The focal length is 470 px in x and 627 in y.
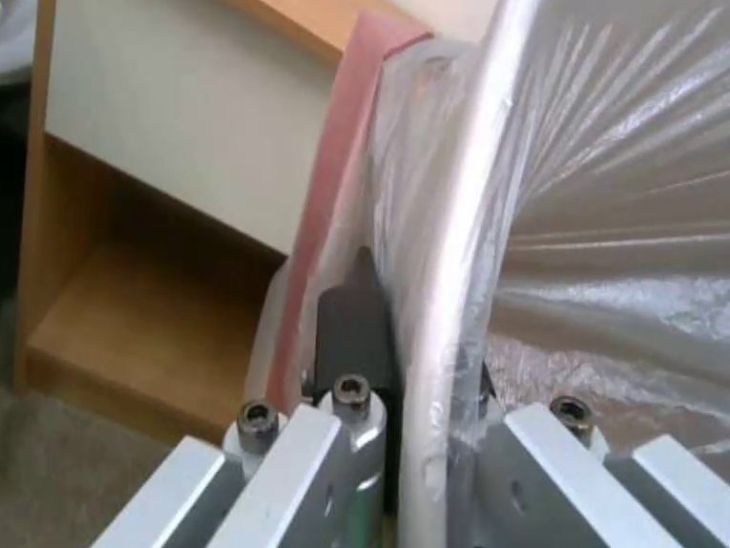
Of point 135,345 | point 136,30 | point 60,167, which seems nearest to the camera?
point 136,30

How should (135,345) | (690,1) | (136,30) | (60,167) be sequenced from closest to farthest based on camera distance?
(690,1) < (136,30) < (60,167) < (135,345)

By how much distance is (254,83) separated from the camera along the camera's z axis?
1.197 feet

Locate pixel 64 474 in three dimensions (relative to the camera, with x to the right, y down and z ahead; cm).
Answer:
(-34.5, 17.3, 51.3)

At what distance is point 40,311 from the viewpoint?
0.527 meters

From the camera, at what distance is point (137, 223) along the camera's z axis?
72.0 centimetres

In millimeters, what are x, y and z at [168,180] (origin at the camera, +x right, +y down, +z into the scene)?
(-175, -62, 403)

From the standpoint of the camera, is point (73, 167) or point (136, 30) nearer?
point (136, 30)

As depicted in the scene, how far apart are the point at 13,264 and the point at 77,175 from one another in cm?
24.3

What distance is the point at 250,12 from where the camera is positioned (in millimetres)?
325

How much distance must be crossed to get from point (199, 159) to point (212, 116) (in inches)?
1.30

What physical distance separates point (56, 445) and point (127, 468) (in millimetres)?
82

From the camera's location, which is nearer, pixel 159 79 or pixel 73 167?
pixel 159 79

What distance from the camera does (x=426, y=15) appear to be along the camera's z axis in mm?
661

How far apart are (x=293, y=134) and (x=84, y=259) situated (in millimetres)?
404

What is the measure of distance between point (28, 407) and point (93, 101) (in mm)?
332

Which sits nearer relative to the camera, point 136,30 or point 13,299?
point 136,30

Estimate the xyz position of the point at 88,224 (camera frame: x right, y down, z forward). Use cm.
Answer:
(-36.7, -4.9, 59.3)

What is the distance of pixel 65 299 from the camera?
57.5 cm

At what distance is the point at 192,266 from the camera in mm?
720

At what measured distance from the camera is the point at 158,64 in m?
0.360

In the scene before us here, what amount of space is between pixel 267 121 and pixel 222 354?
343 millimetres

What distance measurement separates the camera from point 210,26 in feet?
1.131
